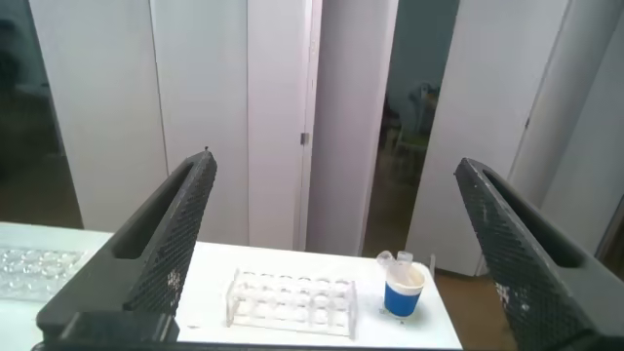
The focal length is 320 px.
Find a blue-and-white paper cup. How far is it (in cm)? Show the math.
Pixel: (402, 295)
Edges: (385, 289), (421, 292)
Apparent size = sqrt((421 - 385)^2 + (292 - 289)^2) = 36 px
True size: about 6.6 cm
Depth = focal length * true size / apparent size = 320 * 6.6 / 36 = 58.7 cm
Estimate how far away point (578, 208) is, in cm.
174.5
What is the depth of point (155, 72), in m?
1.359
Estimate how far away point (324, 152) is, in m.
1.423
